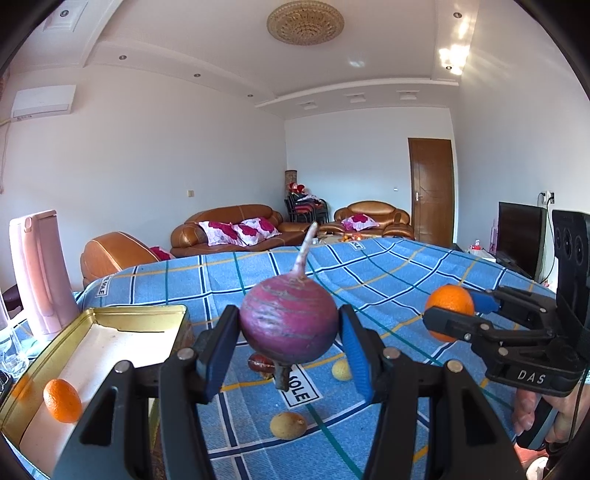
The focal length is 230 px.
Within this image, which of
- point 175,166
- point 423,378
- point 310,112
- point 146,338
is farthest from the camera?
point 310,112

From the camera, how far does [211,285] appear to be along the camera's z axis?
423 millimetres

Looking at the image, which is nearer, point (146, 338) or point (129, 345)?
point (129, 345)

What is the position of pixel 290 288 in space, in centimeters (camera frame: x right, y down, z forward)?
(0.1, 1.7, 10.4)

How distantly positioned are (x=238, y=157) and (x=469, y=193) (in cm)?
398.4

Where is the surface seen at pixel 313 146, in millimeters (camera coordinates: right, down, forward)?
(519, -2222, 4322)

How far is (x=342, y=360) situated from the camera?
21.4 centimetres

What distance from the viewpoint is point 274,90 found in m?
3.184

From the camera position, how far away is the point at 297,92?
3.257 m

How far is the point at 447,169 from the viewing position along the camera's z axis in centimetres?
324.2

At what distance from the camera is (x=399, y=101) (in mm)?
3118

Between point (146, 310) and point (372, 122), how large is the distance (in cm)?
467.6

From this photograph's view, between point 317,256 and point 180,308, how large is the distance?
333 millimetres

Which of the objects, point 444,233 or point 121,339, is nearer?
point 121,339

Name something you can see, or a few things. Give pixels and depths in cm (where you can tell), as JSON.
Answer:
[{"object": "small orange", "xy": [61, 400]}, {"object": "round purple-red radish", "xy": [290, 321], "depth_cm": 9.5}, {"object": "gold tin", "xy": [92, 317]}]

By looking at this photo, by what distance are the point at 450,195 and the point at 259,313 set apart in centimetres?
459.4

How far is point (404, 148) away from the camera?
138.82 inches

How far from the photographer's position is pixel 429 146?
10.836ft
